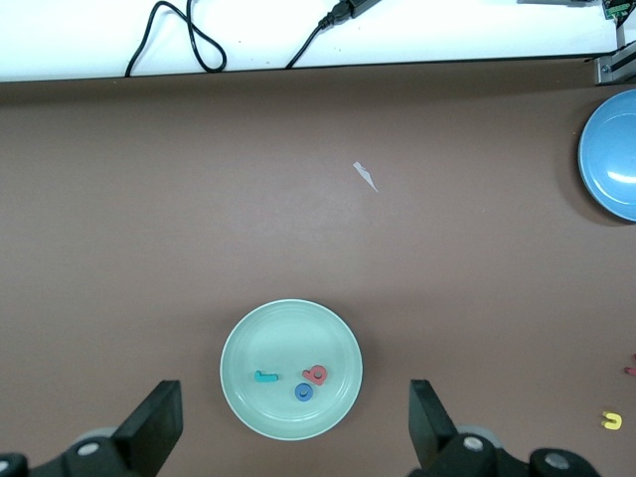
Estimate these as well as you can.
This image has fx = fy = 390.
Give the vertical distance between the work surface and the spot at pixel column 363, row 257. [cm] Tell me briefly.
Its height is 0.0 cm.

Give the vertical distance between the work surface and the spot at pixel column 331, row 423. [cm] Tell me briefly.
It's 2.5 cm up.

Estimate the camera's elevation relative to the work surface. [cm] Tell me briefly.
It's 56.1 cm up.

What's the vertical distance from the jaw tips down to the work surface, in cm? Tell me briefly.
The drop is 39.6 cm.

